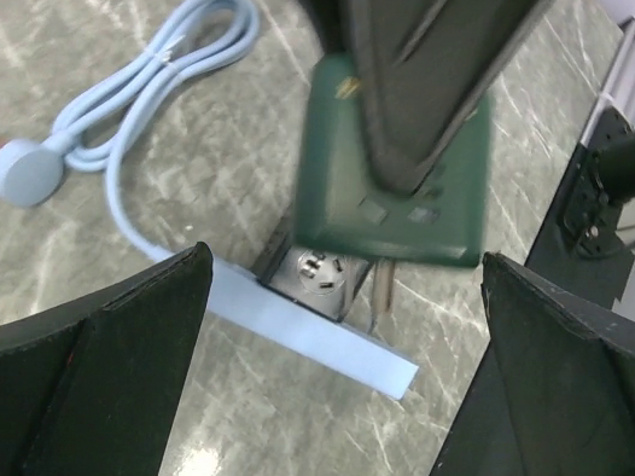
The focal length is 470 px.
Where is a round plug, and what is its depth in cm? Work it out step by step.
Pixel: (22, 170)
Edge pixels: (7, 201), (39, 142)
Span in the image = √((39 - 7)² + (201 - 142)²) = 67 px
Actual span ≈ 3.7 cm
Depth = focal length · actual span / span in the image = 470 · 3.7 / 67 = 26.0 cm
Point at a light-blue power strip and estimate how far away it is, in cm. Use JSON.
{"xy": [312, 329], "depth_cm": 29.3}
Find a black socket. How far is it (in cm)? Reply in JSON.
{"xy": [319, 272], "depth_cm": 29.1}
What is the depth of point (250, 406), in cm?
31.2
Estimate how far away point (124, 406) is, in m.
0.098
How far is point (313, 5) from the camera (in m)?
0.189
